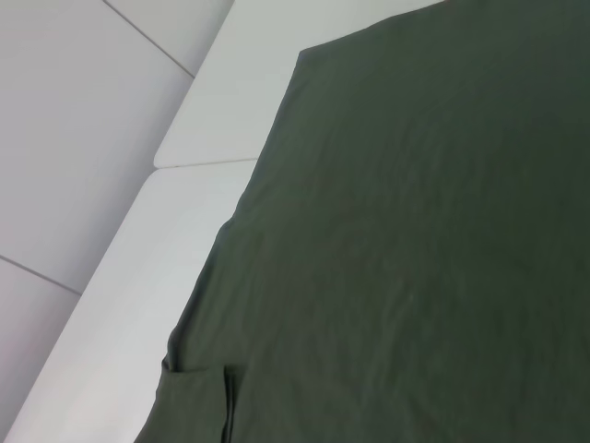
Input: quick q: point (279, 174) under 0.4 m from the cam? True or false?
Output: False
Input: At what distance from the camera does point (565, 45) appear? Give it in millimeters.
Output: About 429 mm
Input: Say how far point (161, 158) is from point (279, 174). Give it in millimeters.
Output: About 303 mm
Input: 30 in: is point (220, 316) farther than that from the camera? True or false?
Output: False
